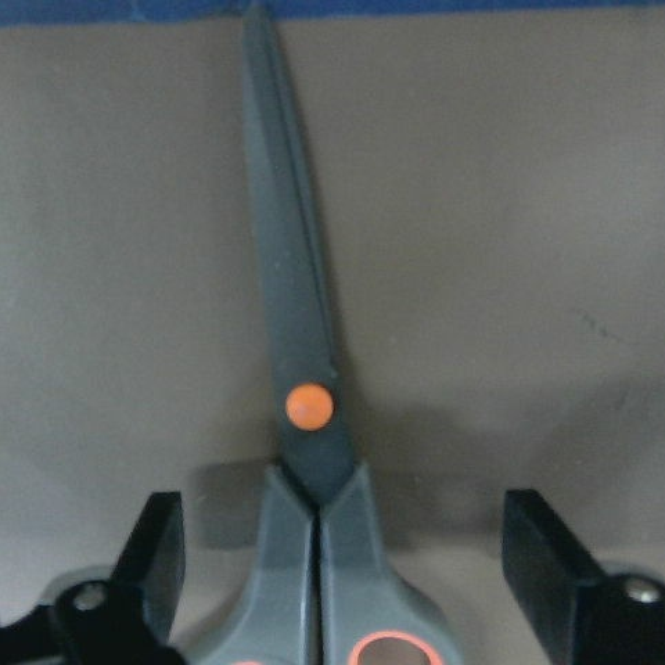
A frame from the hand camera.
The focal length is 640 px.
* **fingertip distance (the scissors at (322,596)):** 0.016 m.
